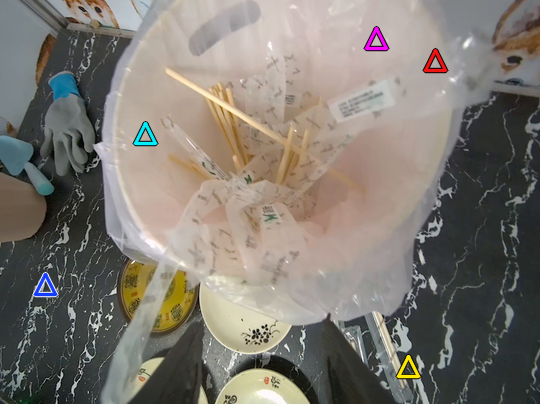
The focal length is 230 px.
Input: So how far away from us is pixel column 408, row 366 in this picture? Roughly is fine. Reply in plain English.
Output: 0.30 m or so.
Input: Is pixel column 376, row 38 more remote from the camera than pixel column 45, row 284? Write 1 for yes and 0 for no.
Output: 0
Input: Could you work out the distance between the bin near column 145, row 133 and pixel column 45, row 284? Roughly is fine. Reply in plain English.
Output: 0.48 m or so.
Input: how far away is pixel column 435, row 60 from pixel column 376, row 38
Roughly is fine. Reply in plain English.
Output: About 0.05 m apart.
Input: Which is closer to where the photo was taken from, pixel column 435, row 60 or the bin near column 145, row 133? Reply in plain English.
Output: I'd say pixel column 435, row 60.
